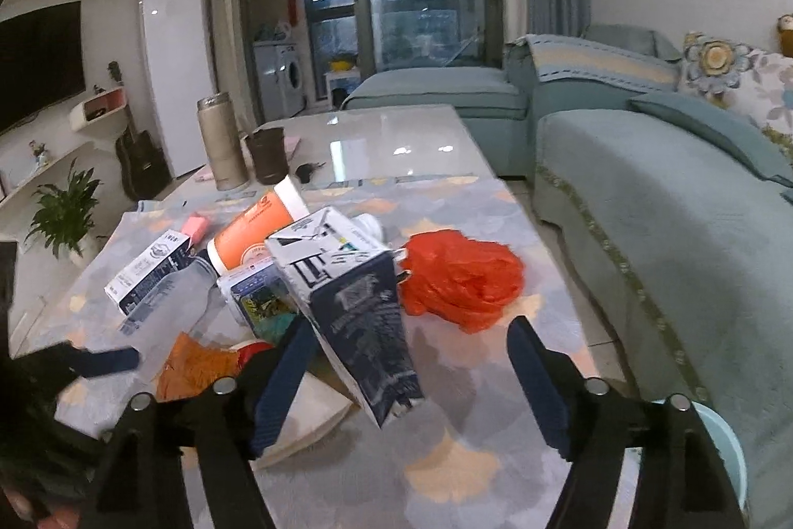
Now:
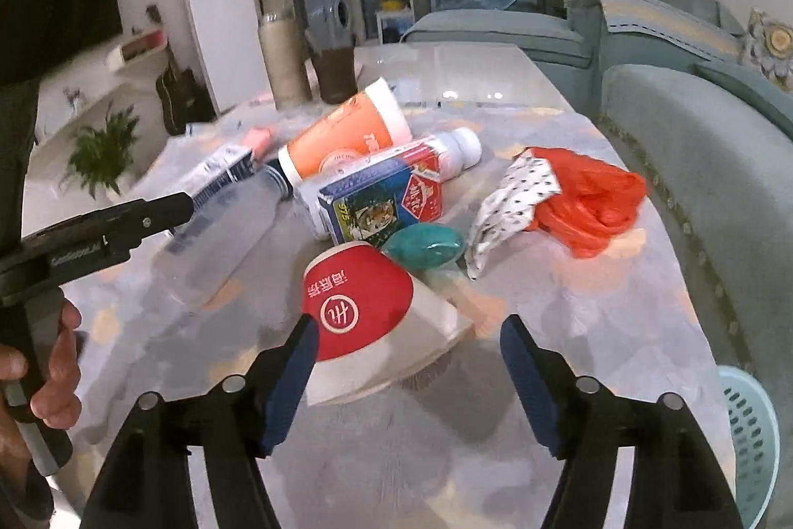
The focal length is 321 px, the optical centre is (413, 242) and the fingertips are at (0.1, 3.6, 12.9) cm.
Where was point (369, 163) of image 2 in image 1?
[272, 260]
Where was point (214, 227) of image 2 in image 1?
[156, 312]
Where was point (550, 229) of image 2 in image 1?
[437, 312]
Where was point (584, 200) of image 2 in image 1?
[466, 283]
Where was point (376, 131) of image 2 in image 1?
[284, 225]
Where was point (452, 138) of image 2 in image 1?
[353, 227]
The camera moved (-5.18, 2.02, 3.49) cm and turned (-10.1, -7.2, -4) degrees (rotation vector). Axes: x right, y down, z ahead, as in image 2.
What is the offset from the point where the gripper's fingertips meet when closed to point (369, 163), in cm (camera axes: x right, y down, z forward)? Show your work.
Same point in image 1: (272, 260)
Lens distortion: too large to triangulate
Estimated depth ~ 22.6 cm
Right of the camera ~ -3.2 cm
Down from the camera ~ -5.7 cm
From the fingertips = (right, down, depth) - fingertips = (-3.2, -5.7, 22.6) - (0.1, 3.6, 12.9) = (-3.3, -9.3, 9.7) cm
Between the fingers? no
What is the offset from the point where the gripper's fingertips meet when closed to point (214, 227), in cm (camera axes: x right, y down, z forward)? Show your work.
Same point in image 1: (156, 312)
Lens distortion: too large to triangulate
Estimated depth ~ 20.9 cm
Right of the camera ~ -15.1 cm
Down from the camera ~ -1.2 cm
From the fingertips = (right, down, depth) - fingertips = (-15.1, -1.2, 20.9) - (0.1, 3.6, 12.9) = (-15.2, -4.8, 8.0) cm
Between the fingers? no
